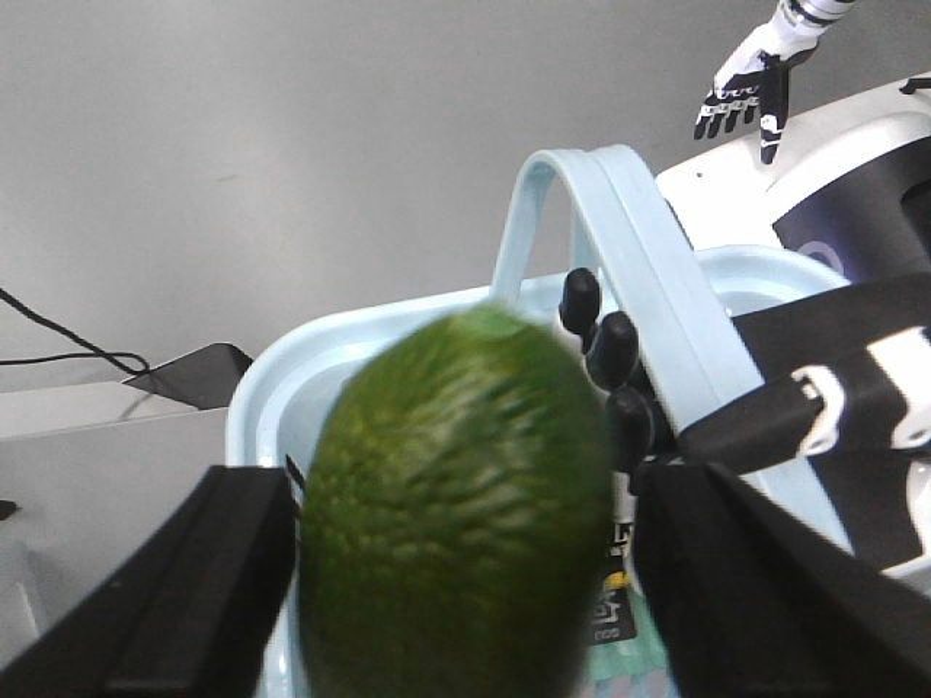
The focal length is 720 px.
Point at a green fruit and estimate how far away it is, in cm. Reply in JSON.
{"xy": [457, 509], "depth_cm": 9.9}
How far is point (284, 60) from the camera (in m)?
1.209
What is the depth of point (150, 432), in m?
0.544
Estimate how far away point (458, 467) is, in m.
0.101
